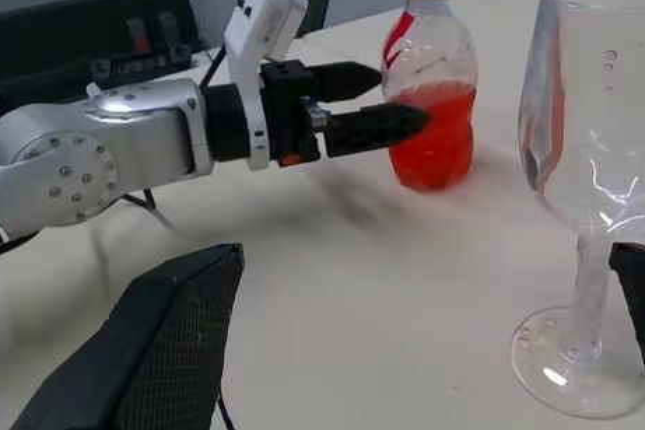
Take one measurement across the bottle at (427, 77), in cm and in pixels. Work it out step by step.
Actual span ≈ 6.2 cm
Endpoints: (382, 77), (476, 77)
Span in the image = 476 − 382 = 94 px
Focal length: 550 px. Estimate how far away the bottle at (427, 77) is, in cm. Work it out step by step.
Depth = focal length × actual span / span in the image = 550 × 6.2 / 94 = 36.3 cm
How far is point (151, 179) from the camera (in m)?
0.327
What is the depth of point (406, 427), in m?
0.252
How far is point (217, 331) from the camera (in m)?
0.087
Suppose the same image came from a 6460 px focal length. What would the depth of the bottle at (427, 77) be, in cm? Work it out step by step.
Depth = focal length × actual span / span in the image = 6460 × 6.2 / 94 = 426.1 cm
